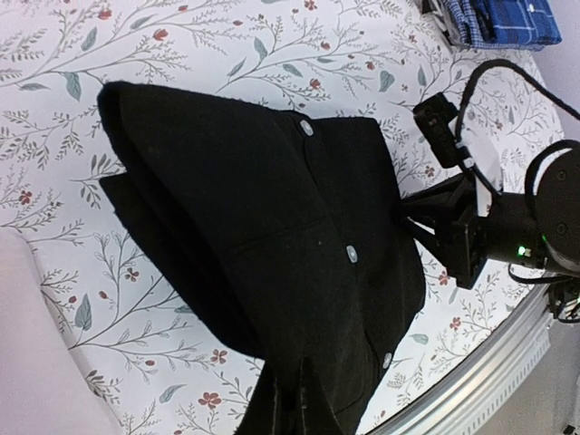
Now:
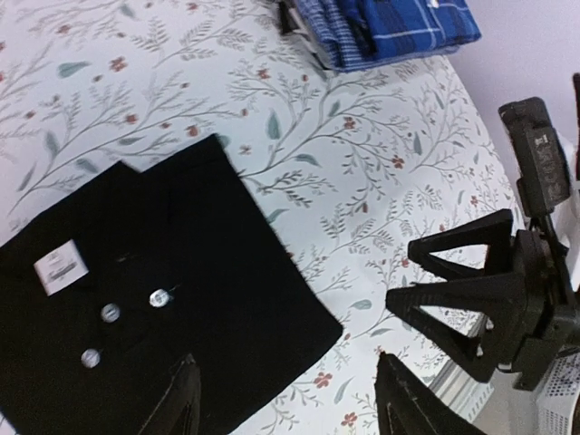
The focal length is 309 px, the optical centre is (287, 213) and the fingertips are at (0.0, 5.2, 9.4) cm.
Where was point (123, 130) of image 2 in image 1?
[320, 51]
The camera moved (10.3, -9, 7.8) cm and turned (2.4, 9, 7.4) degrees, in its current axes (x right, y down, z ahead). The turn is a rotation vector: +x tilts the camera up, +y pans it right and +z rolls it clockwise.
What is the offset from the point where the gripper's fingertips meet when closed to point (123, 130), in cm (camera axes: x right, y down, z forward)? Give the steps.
Same point in image 1: (320, 51)
Lens distortion: too large to triangulate
Estimated depth ≈ 22.8 cm
Right of the camera ≈ -13.7 cm
Down from the camera ≈ -7.0 cm
From the fingertips = (right, down, depth) - fingertips = (-13.7, -7.0, 22.8) - (0.0, 5.2, 9.4) = (-13.7, -12.2, 13.4) cm
Is that point where the fingertips would close? no
